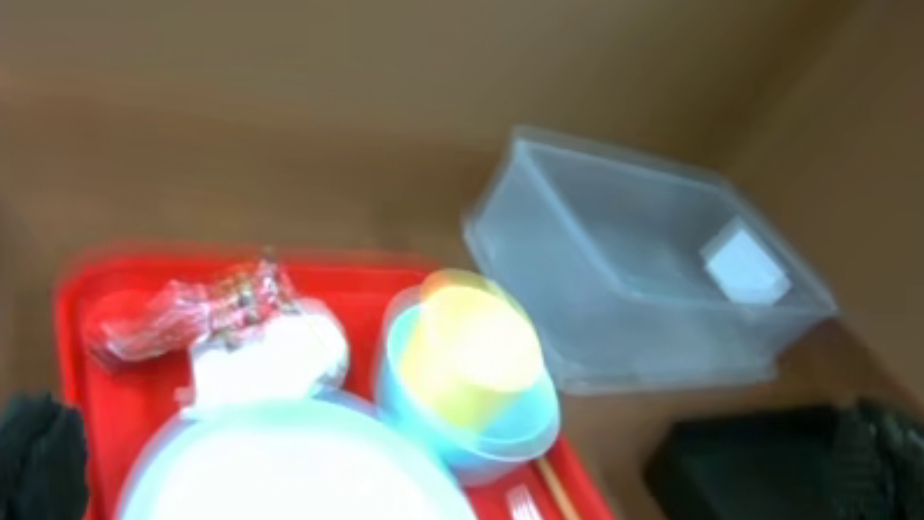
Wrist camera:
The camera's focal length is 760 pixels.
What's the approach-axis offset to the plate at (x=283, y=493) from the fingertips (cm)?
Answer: 19.8 cm
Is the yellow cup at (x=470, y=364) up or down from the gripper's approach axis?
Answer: down
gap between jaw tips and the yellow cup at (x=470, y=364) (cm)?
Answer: 31.5 cm
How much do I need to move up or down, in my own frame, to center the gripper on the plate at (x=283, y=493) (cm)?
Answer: 23.9 cm down
